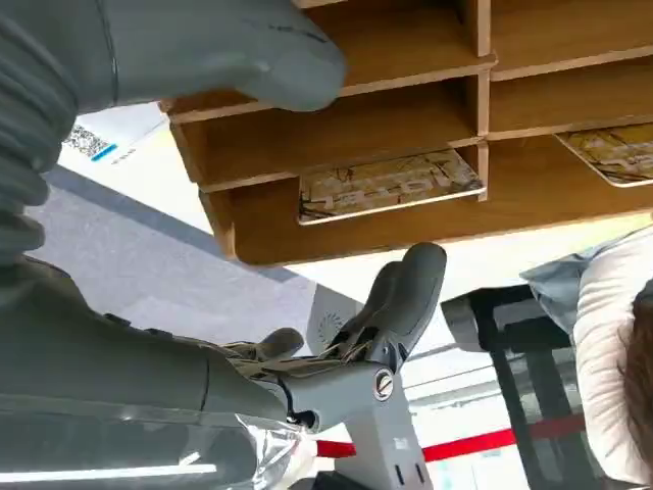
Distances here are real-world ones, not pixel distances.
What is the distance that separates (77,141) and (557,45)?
0.27 meters

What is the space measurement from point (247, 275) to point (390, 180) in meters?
2.05

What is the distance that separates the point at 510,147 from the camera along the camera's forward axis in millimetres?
177

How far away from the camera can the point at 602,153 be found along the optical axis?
137 millimetres

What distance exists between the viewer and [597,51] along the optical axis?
0.429ft

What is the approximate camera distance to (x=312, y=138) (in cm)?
15.8

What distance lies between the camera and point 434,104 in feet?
0.52

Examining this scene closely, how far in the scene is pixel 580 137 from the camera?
0.481ft

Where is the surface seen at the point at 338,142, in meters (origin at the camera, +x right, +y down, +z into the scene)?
(0.004, -0.036, 0.155)

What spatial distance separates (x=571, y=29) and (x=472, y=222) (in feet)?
0.23

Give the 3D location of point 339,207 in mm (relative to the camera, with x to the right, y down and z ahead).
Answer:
(4, -11, 129)

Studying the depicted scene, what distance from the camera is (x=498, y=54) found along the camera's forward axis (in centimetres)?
13.6

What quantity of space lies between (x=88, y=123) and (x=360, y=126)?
0.604 feet

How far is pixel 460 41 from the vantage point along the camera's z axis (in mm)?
137

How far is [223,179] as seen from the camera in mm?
155

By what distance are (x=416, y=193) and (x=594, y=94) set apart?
0.08m

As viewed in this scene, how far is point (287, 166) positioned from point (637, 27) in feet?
0.39

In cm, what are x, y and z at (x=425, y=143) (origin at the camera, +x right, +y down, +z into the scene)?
(3.4, -3.5, 14.9)
